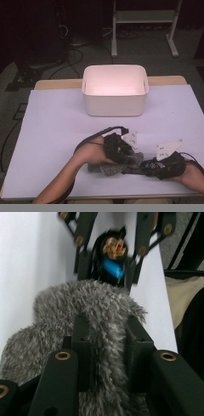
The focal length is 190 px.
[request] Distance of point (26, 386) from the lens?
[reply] 0.065 m.
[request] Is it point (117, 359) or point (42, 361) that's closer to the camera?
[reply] Point (117, 359).
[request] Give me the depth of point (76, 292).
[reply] 0.109 m.
